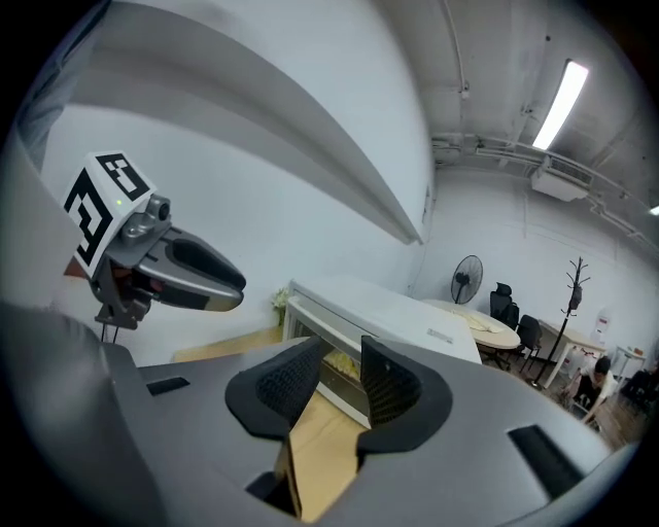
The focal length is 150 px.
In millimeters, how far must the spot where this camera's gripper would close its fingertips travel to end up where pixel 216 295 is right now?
102

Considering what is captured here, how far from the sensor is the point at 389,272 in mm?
1696

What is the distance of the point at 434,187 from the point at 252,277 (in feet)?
10.532

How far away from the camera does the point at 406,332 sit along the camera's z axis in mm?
234

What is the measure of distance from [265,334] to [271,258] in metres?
0.288

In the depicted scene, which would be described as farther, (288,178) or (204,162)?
(288,178)

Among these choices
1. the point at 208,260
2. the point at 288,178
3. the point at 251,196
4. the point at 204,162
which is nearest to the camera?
the point at 208,260

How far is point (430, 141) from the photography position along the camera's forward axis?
1.747m

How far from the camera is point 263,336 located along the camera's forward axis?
1.685 ft

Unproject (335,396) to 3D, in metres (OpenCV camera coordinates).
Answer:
(0.002, 0.317, 0.298)

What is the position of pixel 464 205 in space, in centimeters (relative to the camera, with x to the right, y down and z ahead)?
(233.6, -101.8, 221.6)

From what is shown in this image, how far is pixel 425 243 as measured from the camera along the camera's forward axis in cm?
264.0

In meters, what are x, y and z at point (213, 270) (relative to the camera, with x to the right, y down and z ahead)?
(-0.142, 0.010, 0.156)

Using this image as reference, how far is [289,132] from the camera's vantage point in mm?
419

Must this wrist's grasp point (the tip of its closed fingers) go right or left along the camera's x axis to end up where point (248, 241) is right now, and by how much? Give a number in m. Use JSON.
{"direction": "left", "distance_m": 0.253}

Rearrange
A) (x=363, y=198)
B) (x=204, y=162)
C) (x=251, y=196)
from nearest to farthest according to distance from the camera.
(x=204, y=162)
(x=251, y=196)
(x=363, y=198)

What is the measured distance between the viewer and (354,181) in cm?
76.6

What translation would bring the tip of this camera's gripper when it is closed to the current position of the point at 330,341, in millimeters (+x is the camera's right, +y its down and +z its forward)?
(0, 80, 138)

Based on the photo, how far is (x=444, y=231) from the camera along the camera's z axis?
96.21 inches

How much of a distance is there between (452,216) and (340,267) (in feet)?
8.871

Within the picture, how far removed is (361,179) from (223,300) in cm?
82.1

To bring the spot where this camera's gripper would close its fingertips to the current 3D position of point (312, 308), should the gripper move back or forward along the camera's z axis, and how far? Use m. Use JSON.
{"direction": "forward", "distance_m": 0.229}

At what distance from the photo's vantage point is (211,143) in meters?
0.270

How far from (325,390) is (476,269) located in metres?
2.814

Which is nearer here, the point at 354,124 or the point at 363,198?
the point at 354,124

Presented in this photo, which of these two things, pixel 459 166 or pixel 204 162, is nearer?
pixel 204 162

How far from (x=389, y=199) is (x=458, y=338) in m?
0.893
